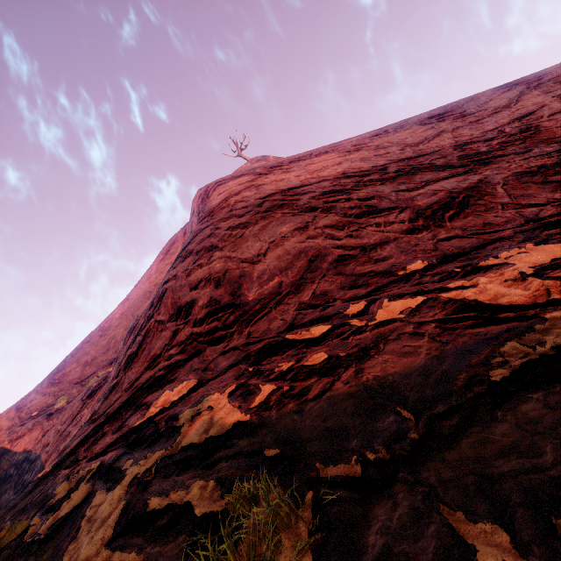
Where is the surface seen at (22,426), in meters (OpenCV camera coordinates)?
(-11.83, 6.69, 12.85)

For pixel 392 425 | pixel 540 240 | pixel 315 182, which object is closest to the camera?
pixel 392 425

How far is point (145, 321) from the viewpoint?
5.73 meters

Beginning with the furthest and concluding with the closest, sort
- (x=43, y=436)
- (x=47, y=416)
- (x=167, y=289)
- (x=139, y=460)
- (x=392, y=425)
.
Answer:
(x=47, y=416) > (x=43, y=436) > (x=167, y=289) > (x=139, y=460) > (x=392, y=425)

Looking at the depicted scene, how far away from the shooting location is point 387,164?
7031 millimetres

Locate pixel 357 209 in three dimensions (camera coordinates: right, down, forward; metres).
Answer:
(1.33, -1.23, 4.85)

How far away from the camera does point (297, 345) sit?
2.56 meters

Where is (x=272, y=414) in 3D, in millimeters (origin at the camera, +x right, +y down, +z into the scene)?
(-53, 858, 1801)

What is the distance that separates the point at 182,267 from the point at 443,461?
18.2 ft

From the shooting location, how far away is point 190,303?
4.85 metres

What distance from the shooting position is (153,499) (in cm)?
159

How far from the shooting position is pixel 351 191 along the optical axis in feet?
18.7

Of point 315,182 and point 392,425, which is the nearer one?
point 392,425

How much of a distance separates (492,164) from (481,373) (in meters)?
5.35

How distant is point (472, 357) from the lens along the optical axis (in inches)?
57.9

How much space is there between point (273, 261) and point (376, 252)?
5.28ft

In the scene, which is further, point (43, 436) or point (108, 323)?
point (108, 323)

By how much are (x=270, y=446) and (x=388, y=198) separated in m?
4.49

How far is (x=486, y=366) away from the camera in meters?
1.37

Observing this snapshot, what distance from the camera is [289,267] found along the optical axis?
4328mm

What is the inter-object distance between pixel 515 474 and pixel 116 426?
3587 mm

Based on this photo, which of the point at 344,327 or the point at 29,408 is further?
the point at 29,408

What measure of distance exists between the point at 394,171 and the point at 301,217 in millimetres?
2756
